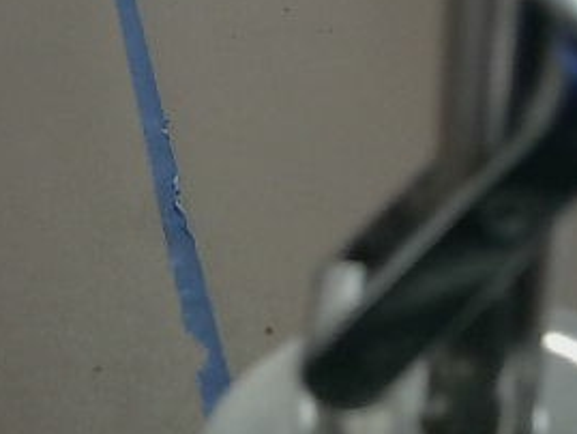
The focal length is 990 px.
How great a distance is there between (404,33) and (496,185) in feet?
1.219

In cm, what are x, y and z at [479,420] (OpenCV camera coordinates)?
(2.4, 2.6, 12.5)

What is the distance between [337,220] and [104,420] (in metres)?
0.119

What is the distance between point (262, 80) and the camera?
437 mm

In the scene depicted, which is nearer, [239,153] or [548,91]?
[548,91]

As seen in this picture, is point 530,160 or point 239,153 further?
point 239,153

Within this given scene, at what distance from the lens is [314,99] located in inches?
16.86

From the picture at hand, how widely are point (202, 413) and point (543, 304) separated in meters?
0.184

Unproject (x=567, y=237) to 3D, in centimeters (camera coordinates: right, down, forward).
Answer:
(10.5, 0.8, 36.9)

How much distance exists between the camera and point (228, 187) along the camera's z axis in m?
0.377

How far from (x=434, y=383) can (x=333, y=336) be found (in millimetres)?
15

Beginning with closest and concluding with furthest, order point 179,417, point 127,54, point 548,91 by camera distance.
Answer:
point 548,91
point 179,417
point 127,54

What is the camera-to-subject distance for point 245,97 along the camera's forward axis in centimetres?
42.6

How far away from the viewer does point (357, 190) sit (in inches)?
15.02

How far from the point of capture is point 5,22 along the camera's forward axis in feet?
1.502

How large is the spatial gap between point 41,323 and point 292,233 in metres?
0.094

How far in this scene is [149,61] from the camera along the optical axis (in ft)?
1.453

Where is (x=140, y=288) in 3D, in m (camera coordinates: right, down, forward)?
(-0.049, 0.024, 0.333)

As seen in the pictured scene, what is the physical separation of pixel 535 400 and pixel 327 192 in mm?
255

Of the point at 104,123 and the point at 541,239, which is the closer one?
the point at 541,239

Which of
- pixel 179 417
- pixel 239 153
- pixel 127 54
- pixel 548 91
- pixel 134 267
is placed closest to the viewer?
pixel 548 91

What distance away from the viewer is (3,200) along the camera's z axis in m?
0.363

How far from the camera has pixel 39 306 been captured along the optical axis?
1.062ft
